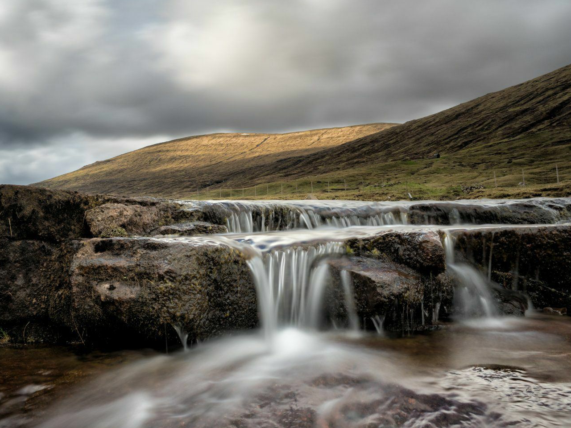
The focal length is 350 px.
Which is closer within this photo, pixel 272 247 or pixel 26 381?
pixel 26 381

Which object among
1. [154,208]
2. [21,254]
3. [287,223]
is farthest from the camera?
[287,223]

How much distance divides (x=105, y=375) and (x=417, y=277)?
528 centimetres

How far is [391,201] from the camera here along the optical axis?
2332cm

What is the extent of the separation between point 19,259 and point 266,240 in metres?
4.59

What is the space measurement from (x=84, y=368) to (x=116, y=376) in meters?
0.60

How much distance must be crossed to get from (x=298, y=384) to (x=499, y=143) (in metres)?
74.7

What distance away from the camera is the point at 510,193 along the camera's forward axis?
84.6 feet

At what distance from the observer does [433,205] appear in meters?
15.6

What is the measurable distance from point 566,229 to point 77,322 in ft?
30.3

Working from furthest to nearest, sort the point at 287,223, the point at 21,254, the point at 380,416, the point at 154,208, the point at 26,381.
the point at 287,223
the point at 154,208
the point at 21,254
the point at 26,381
the point at 380,416

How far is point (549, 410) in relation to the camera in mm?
3370

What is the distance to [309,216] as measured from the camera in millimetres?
14640

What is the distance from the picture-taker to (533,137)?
63.0 m

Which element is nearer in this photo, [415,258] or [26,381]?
[26,381]

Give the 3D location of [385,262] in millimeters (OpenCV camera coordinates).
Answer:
(1903, 938, 6714)

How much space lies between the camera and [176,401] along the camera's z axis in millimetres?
4192

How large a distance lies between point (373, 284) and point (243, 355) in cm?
246

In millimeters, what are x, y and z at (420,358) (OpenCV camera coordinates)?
(1948, 2091, 5066)

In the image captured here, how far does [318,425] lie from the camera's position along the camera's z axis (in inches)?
136

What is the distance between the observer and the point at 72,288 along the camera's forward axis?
549 cm

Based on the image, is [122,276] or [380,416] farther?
[122,276]

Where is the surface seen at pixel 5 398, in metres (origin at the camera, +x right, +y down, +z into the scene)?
(-3.32, 2.19, 4.12)
